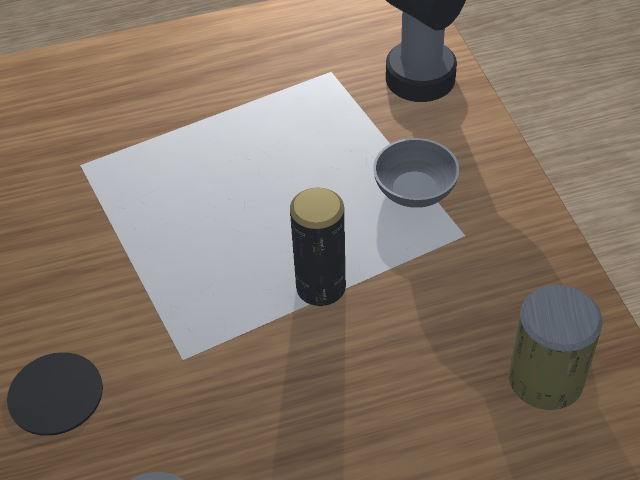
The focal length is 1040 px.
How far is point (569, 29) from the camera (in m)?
2.820
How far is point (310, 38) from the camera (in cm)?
138.1
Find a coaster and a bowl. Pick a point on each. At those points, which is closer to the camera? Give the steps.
Coaster: at (55, 394), depth ≈ 103.2 cm
Bowl: at (416, 172), depth ≈ 121.1 cm
Depths: 103.2 < 121.1
Answer: coaster
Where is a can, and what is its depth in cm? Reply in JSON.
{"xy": [554, 346], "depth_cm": 92.6}
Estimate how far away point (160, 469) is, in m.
0.980
